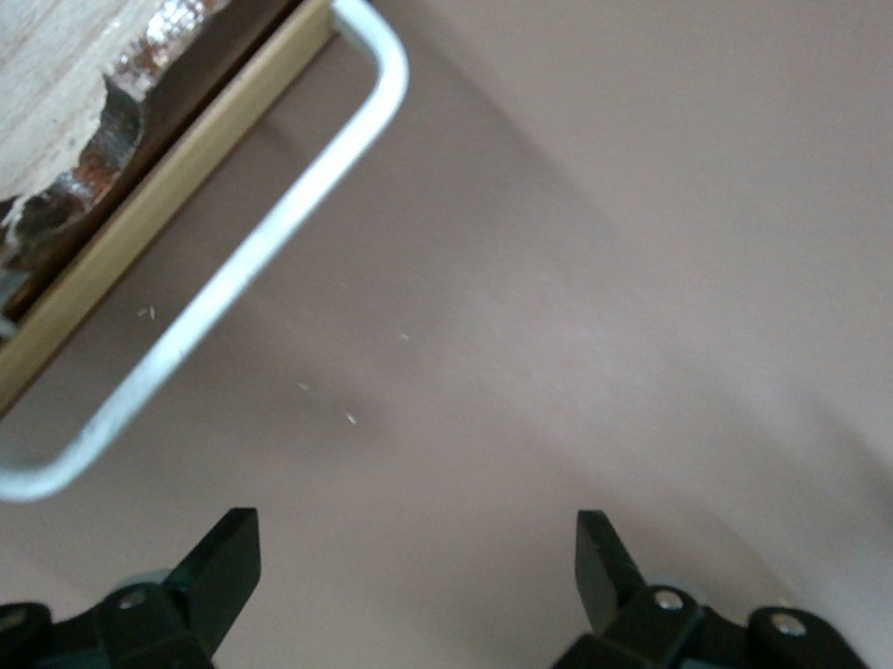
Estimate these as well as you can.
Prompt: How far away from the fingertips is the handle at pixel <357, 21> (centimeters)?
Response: 24.4 centimeters.

